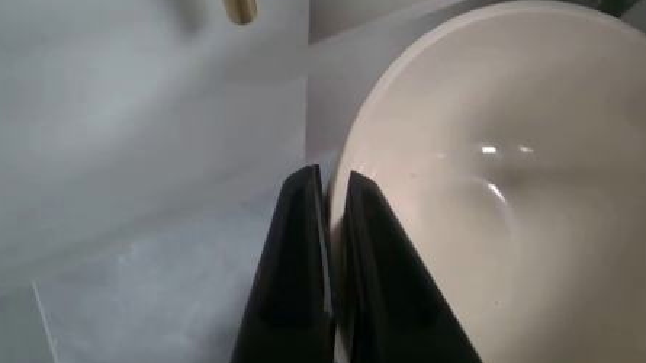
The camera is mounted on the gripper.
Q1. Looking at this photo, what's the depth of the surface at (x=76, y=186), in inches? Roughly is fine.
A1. ~14 in

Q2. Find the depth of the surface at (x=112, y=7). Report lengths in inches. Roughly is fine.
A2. ~7 in

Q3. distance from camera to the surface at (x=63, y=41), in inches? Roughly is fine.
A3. ~8 in

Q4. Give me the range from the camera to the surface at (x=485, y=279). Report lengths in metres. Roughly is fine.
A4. ~0.18 m

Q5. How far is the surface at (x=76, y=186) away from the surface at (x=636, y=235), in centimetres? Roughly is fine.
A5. ~36 cm

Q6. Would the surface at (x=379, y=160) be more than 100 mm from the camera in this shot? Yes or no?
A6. yes

